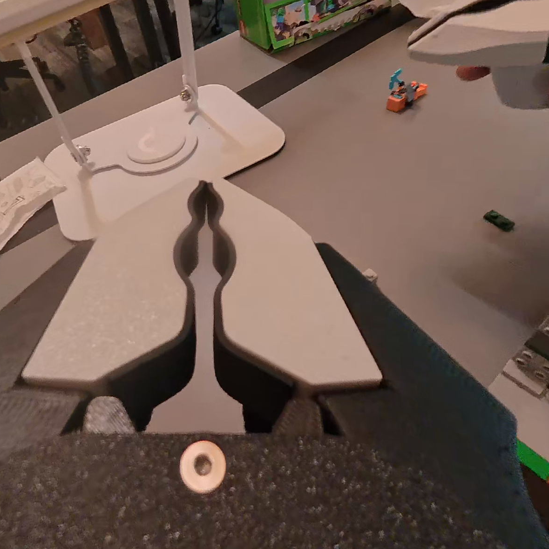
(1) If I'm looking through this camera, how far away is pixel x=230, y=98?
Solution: approximately 0.398m
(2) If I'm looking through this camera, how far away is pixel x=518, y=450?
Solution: approximately 0.204m
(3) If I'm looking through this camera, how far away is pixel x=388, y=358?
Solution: approximately 0.076m
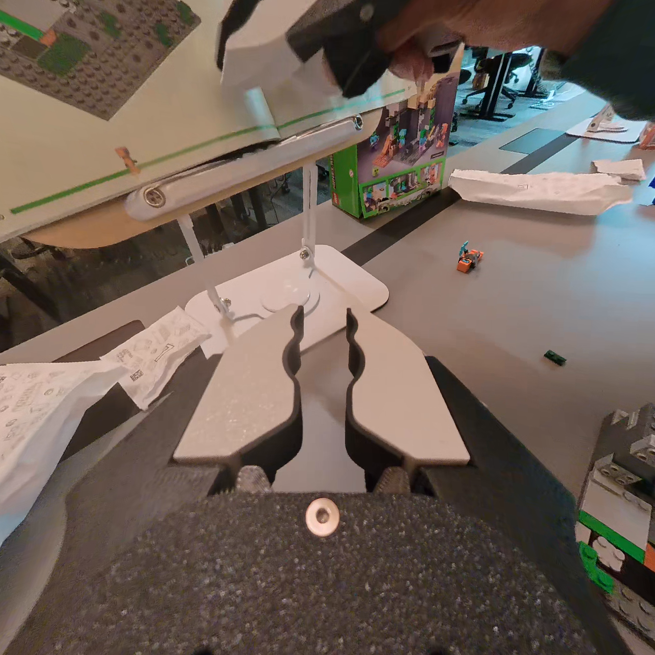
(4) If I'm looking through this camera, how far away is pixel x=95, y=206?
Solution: approximately 0.165m
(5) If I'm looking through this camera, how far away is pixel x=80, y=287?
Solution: approximately 1.594m
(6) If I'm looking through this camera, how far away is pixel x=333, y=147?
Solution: approximately 0.261m
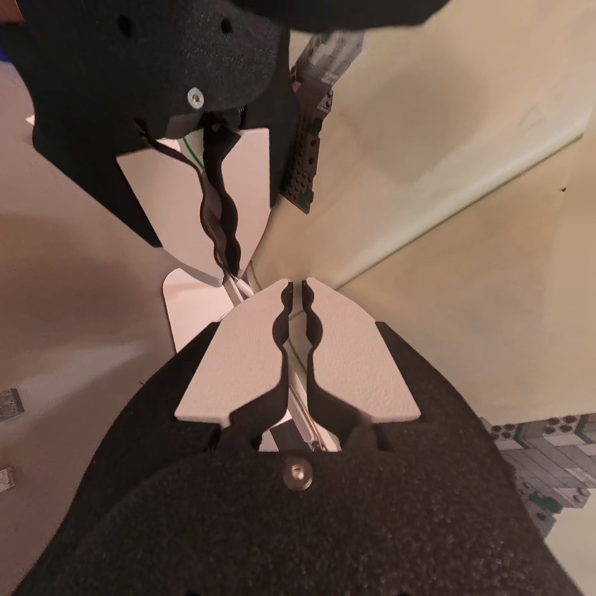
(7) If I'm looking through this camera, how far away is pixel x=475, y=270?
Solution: approximately 0.096m
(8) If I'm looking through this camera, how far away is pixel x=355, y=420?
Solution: approximately 0.065m
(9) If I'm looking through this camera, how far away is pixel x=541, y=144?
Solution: approximately 0.081m
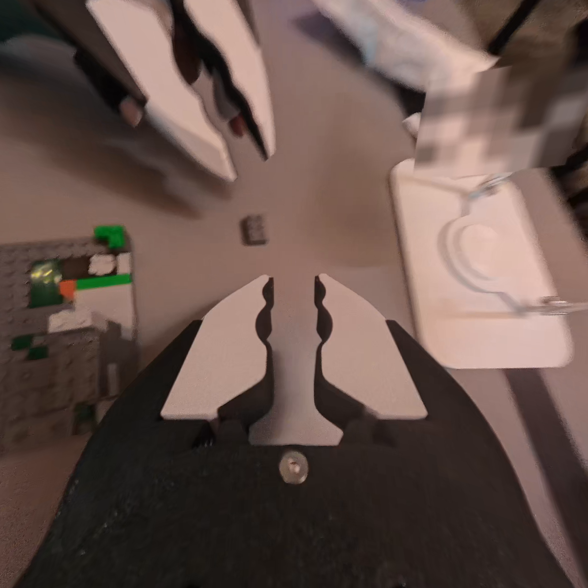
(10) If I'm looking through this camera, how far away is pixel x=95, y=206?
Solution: approximately 0.192m
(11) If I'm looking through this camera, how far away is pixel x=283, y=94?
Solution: approximately 0.276m
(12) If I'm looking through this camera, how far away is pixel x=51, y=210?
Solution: approximately 0.184m
